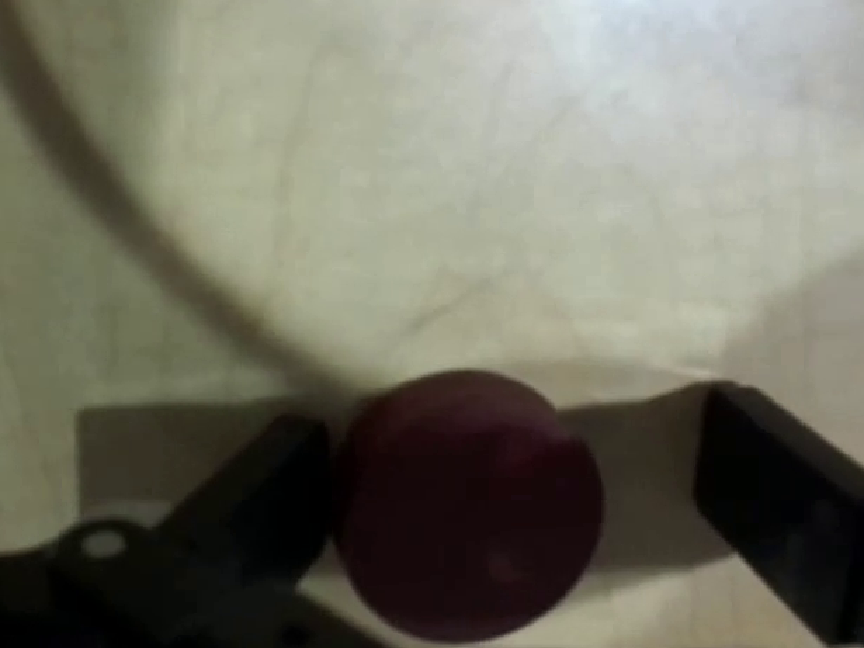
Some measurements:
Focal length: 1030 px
How wide is the lid, for grasping purposes?
=> About 0.038 m across.
